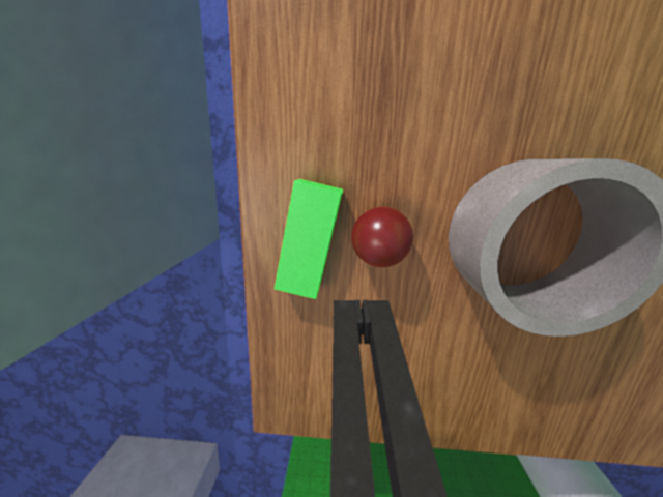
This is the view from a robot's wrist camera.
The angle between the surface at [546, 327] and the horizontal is 1°.
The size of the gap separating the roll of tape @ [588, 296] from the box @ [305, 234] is 75 mm.
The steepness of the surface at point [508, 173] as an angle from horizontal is 90°.
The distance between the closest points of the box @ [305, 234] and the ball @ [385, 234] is 12 mm.
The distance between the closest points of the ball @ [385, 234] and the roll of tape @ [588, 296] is 28 mm.
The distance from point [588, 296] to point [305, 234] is 169 mm.
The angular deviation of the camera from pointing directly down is 18°.
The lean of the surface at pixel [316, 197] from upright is 90°.
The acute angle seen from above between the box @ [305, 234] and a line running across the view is 77°.
